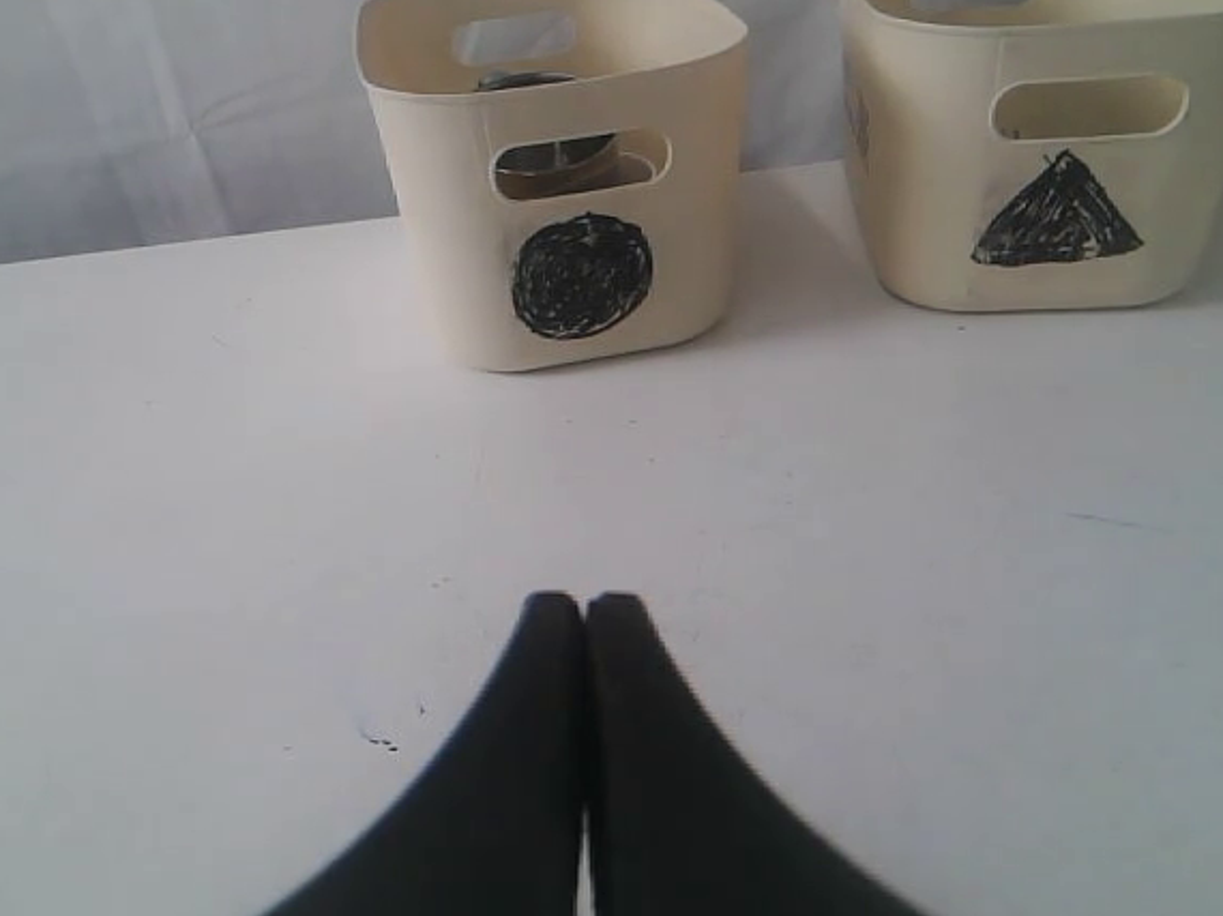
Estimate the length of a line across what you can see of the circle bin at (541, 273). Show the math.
Actual span ≈ 15.8 cm
Edges: (395, 188), (739, 140)
Span in the image = sqrt((739 - 395)^2 + (188 - 140)^2) = 347 px
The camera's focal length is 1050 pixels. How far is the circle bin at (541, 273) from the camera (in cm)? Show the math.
Depth = focal length * actual span / span in the image = 1050 * 15.8 / 347 = 47.8 cm
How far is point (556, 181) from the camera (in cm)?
48.1
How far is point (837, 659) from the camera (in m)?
0.349
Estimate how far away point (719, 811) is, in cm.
7.5
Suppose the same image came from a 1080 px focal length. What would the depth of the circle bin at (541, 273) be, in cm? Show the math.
Depth = focal length * actual span / span in the image = 1080 * 15.8 / 347 = 49.2 cm
